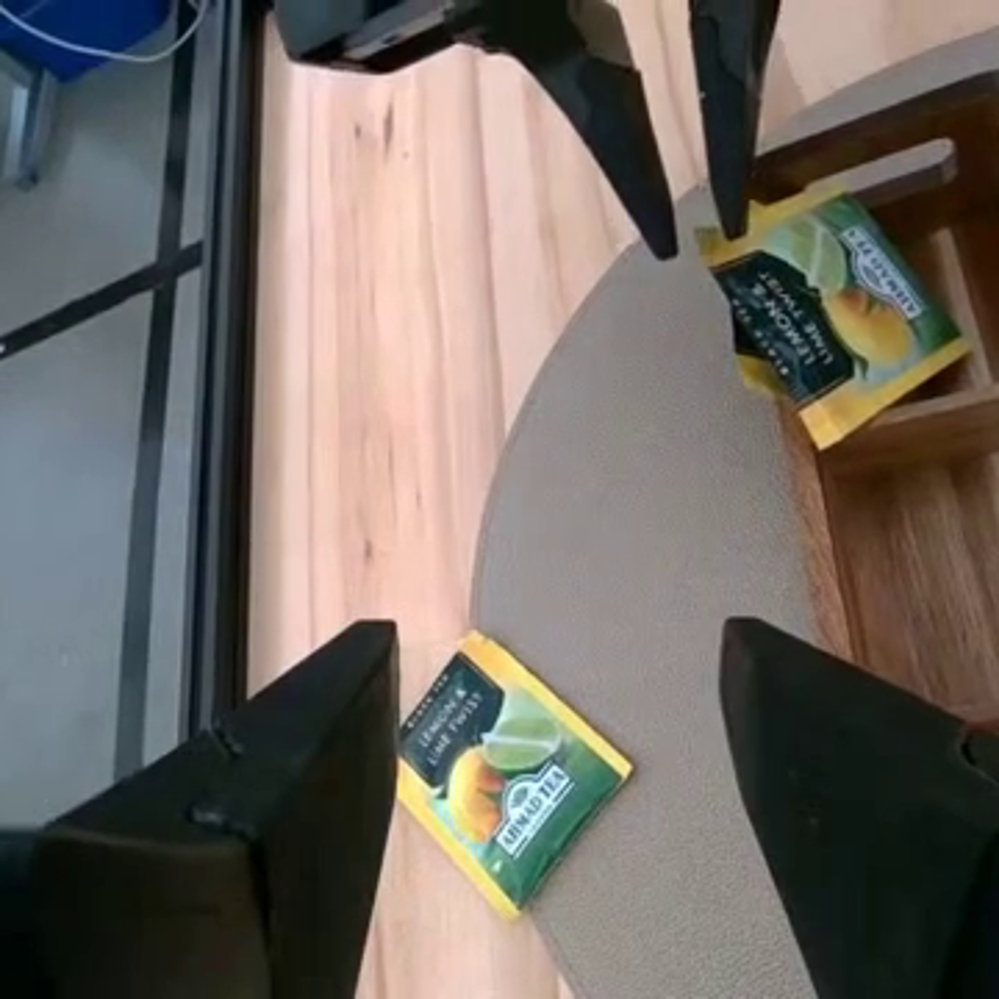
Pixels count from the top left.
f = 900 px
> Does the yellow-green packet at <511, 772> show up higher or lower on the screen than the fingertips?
The yellow-green packet at <511, 772> is lower in the image.
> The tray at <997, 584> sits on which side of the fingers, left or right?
Right, I think.
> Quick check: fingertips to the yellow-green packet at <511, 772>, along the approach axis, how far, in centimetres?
The yellow-green packet at <511, 772>: 15.7 centimetres.
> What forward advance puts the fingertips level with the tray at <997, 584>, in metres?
It's 0.129 metres.
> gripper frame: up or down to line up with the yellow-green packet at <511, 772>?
The gripper should go down.
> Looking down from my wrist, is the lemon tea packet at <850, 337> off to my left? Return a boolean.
False
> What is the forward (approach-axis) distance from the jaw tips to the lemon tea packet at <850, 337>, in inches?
That'd be 5.7 inches.
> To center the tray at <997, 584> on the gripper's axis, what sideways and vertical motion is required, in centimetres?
Shift 13.1 centimetres right and 4.9 centimetres down.
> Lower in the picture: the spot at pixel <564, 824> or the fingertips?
In the picture, the spot at pixel <564, 824> appears lower than the fingertips.
